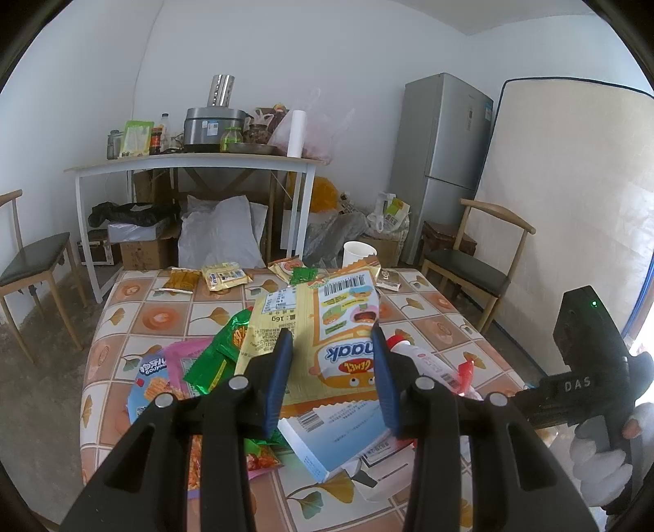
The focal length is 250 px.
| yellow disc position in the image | No yellow disc in view |
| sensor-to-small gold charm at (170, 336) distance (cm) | Not in view |
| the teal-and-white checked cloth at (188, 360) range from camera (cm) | No teal-and-white checked cloth visible |
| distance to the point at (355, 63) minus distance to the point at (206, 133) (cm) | 77.6 |
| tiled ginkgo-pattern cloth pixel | (155, 310) |
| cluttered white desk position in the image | (191, 163) |
